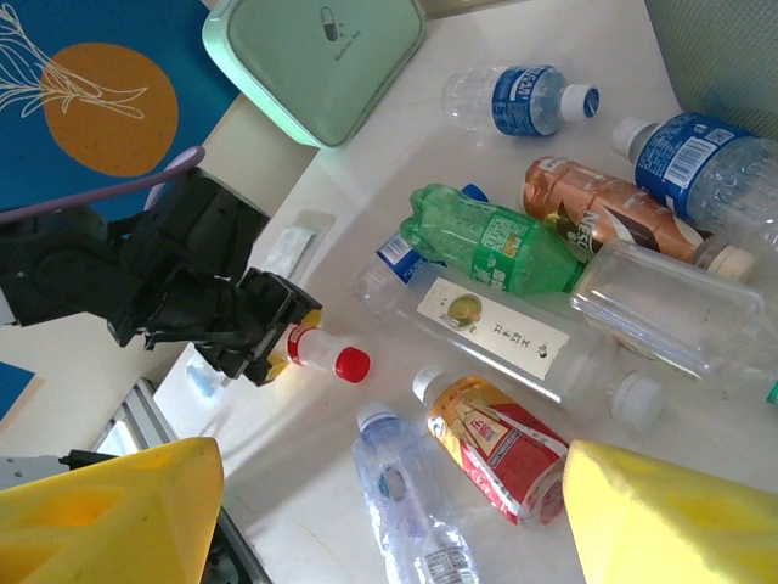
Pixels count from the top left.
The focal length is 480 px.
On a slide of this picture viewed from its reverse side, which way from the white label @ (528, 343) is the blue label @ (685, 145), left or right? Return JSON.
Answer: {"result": "left"}
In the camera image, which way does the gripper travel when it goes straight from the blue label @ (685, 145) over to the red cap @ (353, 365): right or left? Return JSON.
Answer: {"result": "left"}
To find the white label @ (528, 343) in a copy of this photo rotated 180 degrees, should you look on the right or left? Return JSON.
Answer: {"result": "left"}
